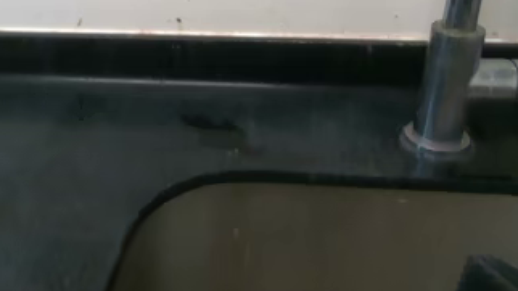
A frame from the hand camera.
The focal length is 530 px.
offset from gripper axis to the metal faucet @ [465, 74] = Right 187 millimeters; down 97 millimeters.
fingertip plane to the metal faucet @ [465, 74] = 272 millimeters.
